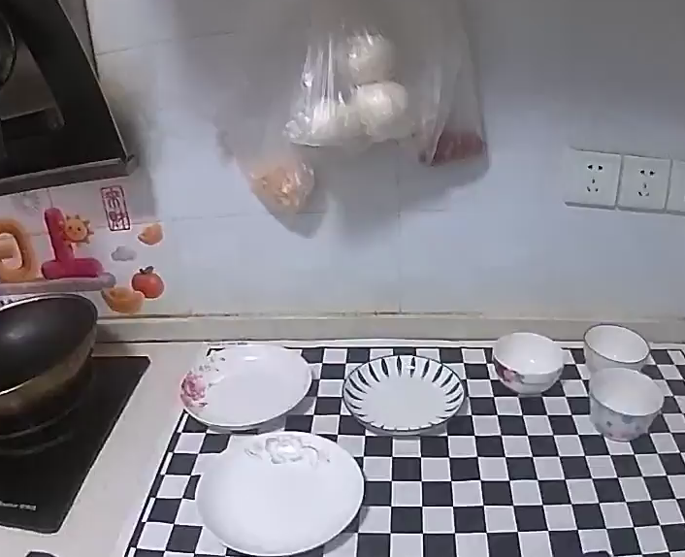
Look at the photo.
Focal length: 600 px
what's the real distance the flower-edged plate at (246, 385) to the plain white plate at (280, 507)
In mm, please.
271
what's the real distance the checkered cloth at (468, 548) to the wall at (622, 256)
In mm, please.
555
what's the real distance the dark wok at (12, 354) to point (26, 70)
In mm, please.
499
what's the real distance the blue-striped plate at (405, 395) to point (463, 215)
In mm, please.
289
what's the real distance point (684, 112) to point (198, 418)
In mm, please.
870
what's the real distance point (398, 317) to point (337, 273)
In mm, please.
129
